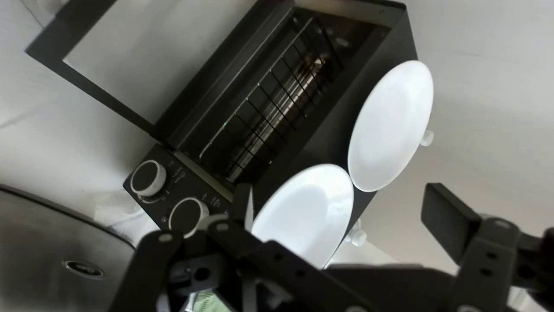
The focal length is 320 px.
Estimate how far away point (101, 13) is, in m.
0.29
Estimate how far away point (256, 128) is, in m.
0.43
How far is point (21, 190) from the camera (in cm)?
35.0
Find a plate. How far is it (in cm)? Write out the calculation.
Pixel: (395, 113)
Edges: (357, 188), (424, 63)
Size in the image = sqrt((424 - 357)^2 + (188 - 63)^2) = 142 px
Actual size: about 16.5 cm
Distance from the camera = focal length * actual size / size in the image = 320 * 16.5 / 142 = 37.2 cm
